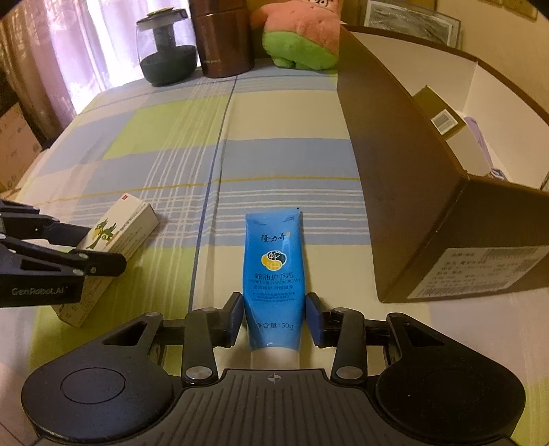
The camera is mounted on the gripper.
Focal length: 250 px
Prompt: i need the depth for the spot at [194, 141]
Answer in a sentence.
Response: Seen from the camera, the spot at [194, 141] lies at a depth of 29.4 centimeters.

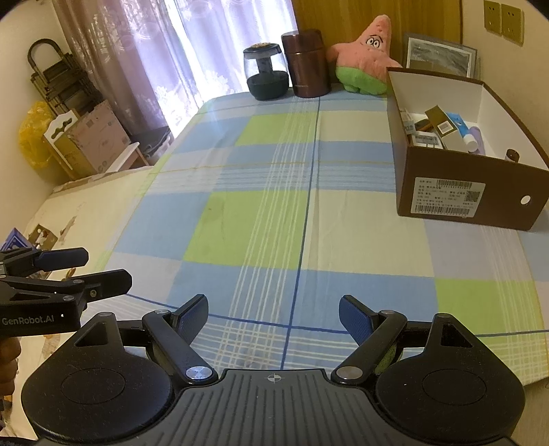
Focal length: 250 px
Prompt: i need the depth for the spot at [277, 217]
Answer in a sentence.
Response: Seen from the camera, the spot at [277, 217] lies at a depth of 38.6 centimeters.

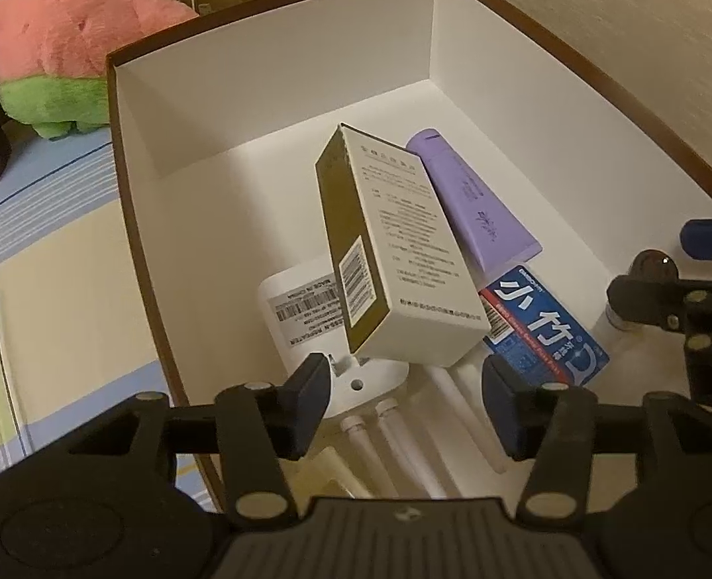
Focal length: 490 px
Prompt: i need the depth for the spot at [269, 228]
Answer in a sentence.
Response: Seen from the camera, the spot at [269, 228] lies at a depth of 32.6 centimeters.

